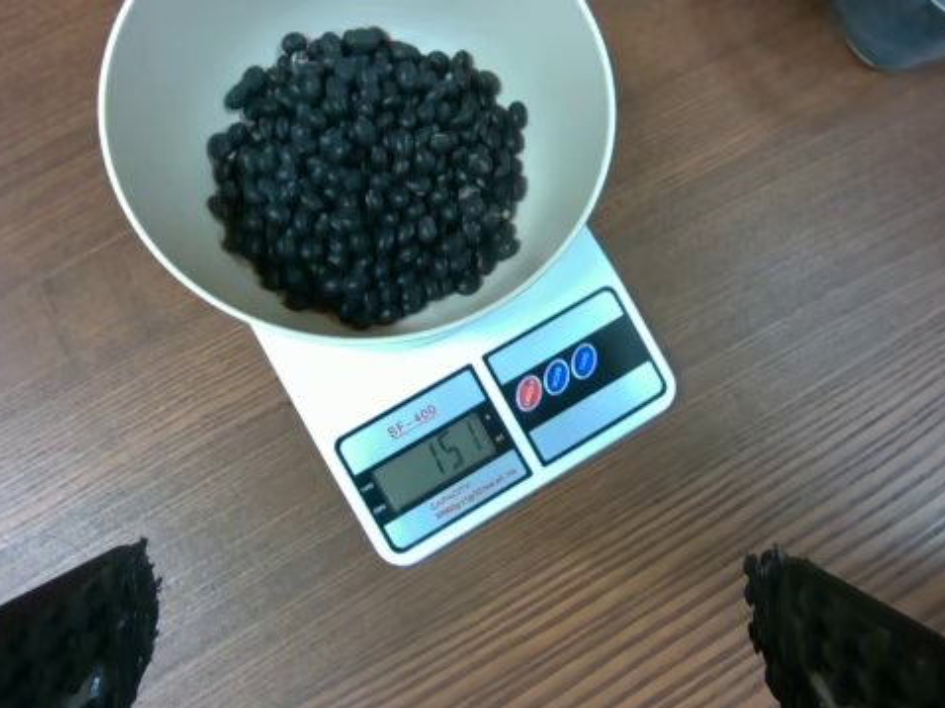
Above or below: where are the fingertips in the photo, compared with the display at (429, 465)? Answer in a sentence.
The fingertips appear below the display at (429, 465) in the photo.
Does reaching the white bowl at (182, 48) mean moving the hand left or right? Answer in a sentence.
To grasp the white bowl at (182, 48), the jaws have to slide left.
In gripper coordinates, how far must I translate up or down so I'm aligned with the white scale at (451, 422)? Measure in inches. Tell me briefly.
Move 2.9 in down.
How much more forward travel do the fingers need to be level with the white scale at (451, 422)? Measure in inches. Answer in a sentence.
For the fingertips to be even with the white scale at (451, 422), the arm must advance 6.5 in.
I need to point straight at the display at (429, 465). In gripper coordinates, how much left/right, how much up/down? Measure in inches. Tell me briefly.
You'd move 0.6 in to the left and 3.5 in down.
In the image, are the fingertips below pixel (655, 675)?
No.
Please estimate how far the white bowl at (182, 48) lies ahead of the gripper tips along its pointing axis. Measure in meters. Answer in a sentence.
For the fingertips to be even with the white bowl at (182, 48), the arm must advance 0.188 m.
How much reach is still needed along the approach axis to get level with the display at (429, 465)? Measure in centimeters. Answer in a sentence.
In the gripper's forward direction, the gap from the tips to the display at (429, 465) measures 15.5 cm.
